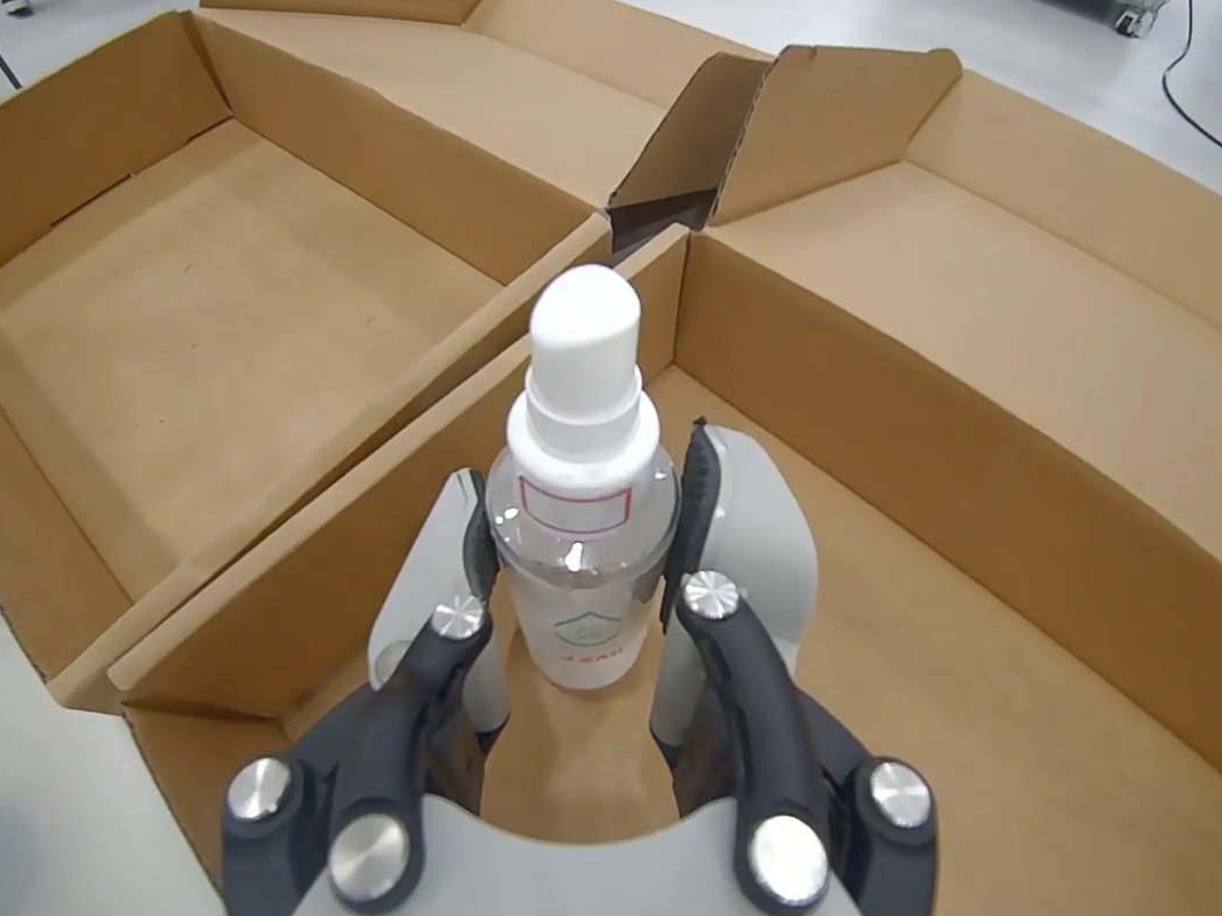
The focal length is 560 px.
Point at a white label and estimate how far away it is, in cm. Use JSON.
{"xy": [563, 514], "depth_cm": 9.4}
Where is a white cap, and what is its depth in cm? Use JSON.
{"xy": [583, 422], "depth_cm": 8.2}
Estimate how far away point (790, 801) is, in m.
0.06
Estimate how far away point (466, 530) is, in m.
0.11
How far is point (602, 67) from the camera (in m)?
0.37
